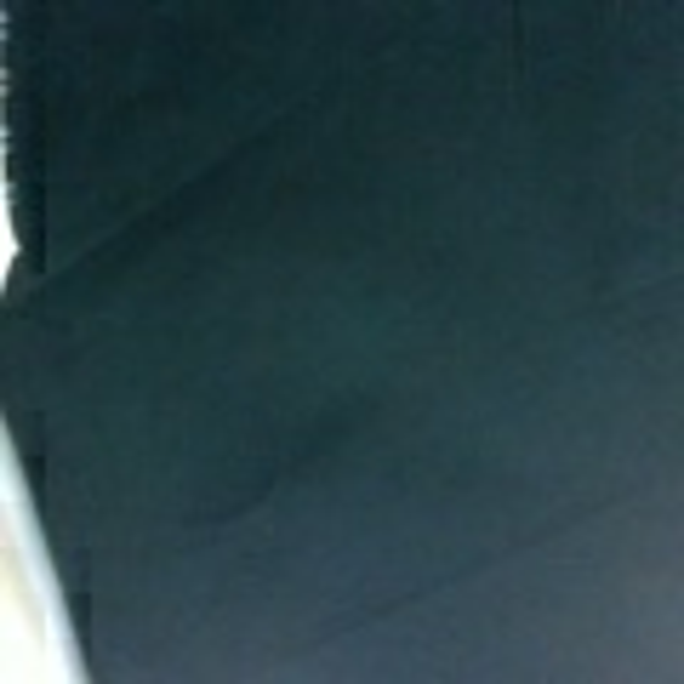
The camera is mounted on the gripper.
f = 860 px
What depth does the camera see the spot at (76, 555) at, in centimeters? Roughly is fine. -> roughly 58 centimeters
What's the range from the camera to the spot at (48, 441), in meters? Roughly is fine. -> roughly 0.54 meters
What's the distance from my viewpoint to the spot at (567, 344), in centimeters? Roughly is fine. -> roughly 50 centimeters
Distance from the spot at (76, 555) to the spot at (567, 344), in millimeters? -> roughly 349 millimeters
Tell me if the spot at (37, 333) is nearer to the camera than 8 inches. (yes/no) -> no
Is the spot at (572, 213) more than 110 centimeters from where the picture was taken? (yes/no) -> no
